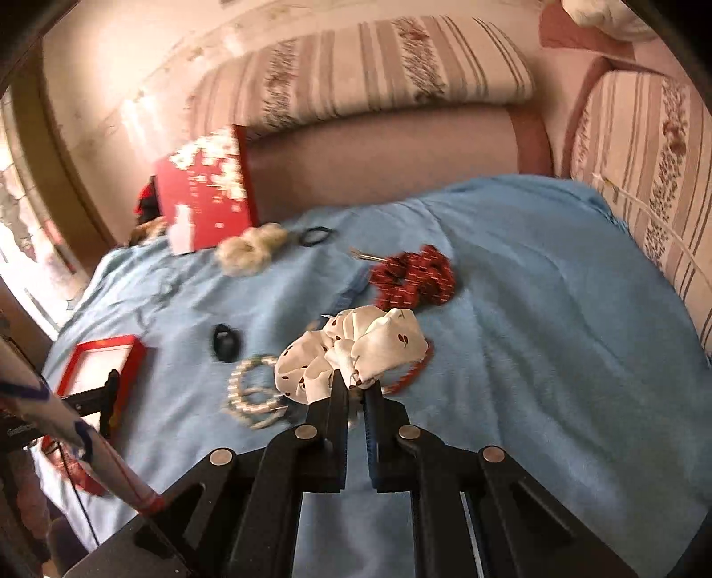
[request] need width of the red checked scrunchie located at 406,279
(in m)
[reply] 0.086 m
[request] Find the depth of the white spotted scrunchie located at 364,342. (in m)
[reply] 0.111 m
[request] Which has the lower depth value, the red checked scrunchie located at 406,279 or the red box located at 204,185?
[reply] The red checked scrunchie
